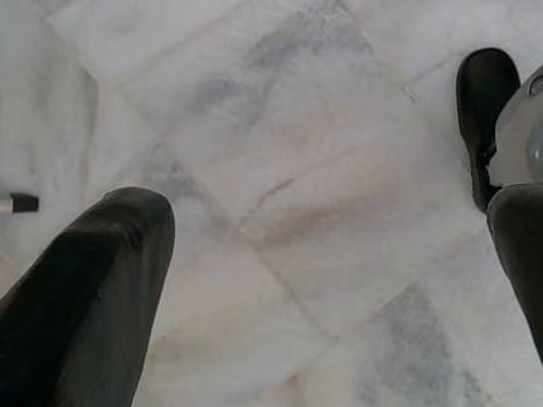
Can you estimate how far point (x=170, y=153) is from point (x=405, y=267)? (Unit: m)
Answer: About 0.327 m.
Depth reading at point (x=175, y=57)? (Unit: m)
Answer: The depth is 0.630 m.
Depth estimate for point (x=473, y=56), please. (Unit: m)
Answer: Looks like 0.554 m.
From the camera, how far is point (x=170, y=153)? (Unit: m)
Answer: The camera is 0.660 m from point (x=170, y=153).
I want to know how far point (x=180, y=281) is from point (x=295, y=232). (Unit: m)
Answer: About 0.172 m, straight-line.
